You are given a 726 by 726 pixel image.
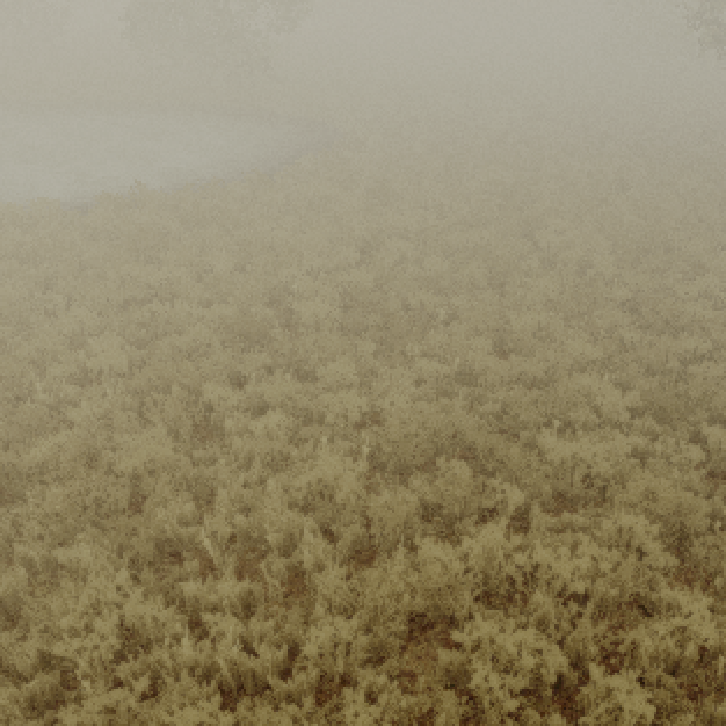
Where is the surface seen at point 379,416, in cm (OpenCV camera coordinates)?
(27, 73, 987)

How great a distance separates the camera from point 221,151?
2503 cm

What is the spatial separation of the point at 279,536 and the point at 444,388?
3.93 meters

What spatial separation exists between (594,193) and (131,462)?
15974 millimetres

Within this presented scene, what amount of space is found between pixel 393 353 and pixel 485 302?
2295mm

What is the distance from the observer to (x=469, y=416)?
893 centimetres

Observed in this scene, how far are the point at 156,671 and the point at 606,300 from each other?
9.46 m

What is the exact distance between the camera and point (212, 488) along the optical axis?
27.9ft

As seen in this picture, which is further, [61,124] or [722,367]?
[61,124]

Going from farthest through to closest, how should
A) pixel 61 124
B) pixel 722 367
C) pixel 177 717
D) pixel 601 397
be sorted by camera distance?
pixel 61 124 → pixel 722 367 → pixel 601 397 → pixel 177 717

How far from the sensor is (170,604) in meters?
6.73

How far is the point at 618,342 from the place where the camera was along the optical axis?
1087 cm

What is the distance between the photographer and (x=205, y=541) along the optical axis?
701 centimetres

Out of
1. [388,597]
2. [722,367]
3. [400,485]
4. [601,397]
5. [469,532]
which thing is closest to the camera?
[388,597]

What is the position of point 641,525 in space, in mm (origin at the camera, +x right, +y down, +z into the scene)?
(2725, 1586, 6781)

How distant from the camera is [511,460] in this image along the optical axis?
25.7ft

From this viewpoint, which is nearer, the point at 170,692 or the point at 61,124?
the point at 170,692

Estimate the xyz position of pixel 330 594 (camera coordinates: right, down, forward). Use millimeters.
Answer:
(-246, 1985, 6268)

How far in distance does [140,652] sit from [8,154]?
21.0m

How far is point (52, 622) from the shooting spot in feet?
20.1
